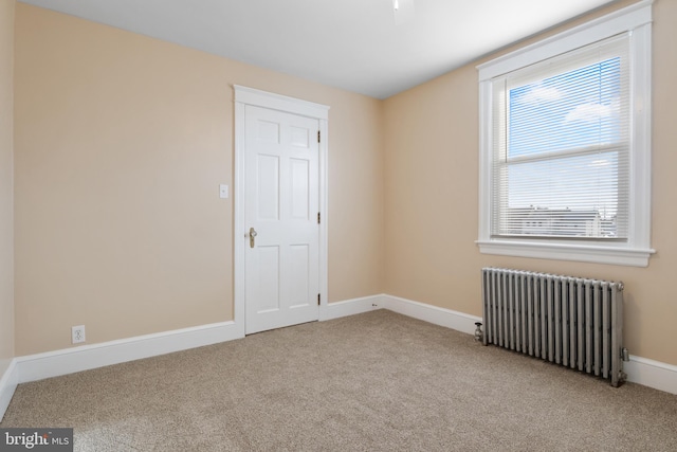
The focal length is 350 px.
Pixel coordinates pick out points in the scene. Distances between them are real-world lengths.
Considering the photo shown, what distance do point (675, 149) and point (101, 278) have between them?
410 centimetres

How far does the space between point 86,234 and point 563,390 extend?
3538 millimetres

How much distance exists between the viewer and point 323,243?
398cm

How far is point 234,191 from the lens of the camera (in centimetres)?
335

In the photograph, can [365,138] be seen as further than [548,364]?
Yes

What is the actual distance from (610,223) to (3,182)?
405cm

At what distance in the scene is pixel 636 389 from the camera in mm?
2297

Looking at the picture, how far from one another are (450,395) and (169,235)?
98.2 inches

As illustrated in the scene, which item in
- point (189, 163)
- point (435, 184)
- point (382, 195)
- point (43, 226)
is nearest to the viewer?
point (43, 226)

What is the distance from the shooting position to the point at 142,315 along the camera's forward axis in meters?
2.88

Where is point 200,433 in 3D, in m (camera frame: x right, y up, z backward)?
(-0.72, -1.09, -1.85)

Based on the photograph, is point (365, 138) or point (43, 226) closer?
point (43, 226)

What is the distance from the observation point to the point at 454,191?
3598 millimetres

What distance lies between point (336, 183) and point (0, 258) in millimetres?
2907

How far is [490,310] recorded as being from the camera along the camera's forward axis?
308 centimetres

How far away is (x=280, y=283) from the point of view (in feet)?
12.0

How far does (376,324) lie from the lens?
12.4 ft

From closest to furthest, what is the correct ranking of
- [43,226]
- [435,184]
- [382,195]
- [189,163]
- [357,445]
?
[357,445]
[43,226]
[189,163]
[435,184]
[382,195]

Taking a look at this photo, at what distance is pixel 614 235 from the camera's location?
251 cm

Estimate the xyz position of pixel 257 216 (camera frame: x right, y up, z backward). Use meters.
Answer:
(-0.81, 0.09, -3.51)

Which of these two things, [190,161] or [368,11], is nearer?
[368,11]

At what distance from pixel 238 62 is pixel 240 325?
98.8 inches

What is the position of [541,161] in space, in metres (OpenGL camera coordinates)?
(1.68, 0.54, -2.92)
